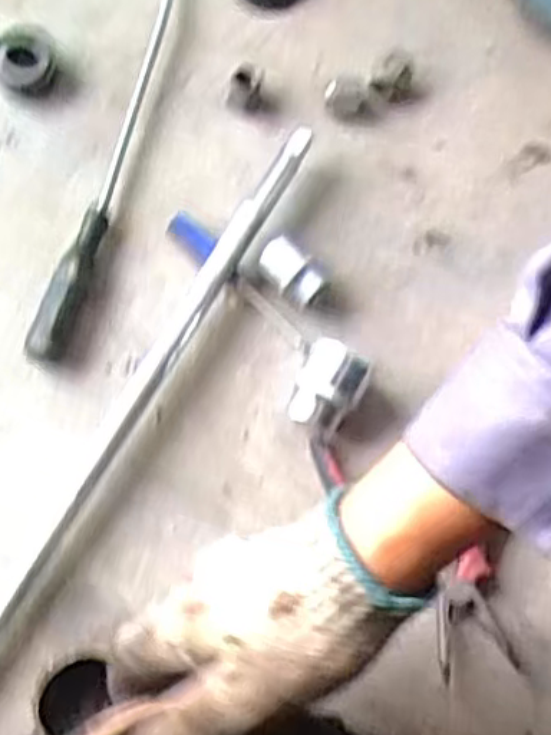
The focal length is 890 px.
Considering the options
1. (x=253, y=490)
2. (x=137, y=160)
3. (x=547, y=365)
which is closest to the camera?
(x=547, y=365)

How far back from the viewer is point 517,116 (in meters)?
0.60

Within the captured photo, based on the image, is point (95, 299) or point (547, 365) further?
point (95, 299)

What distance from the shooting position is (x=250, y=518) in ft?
1.66

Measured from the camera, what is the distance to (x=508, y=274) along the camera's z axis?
56.1 centimetres

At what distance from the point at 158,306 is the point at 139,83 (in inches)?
6.19

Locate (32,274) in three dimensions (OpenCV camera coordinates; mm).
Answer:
(-148, -56, 538)

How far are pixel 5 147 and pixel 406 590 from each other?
0.39 meters

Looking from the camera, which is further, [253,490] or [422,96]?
[422,96]

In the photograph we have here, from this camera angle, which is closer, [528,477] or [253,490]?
[528,477]

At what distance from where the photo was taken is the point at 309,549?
1.128 feet

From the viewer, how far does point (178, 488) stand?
0.51 meters

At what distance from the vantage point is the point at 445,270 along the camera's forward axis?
1.845 ft

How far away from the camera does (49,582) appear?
0.48 m

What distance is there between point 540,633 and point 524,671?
0.076ft

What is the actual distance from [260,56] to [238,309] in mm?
171

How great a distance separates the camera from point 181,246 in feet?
1.78

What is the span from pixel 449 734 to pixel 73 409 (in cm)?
27.6

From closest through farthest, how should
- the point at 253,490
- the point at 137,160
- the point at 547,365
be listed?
1. the point at 547,365
2. the point at 253,490
3. the point at 137,160

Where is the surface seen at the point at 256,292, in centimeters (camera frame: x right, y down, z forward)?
(-1.2, -4.5, 54.0)

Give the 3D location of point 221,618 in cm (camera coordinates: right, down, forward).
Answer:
(-2.1, 9.8, 34.1)

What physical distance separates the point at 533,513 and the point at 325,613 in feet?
0.28

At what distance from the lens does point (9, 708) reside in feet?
1.51
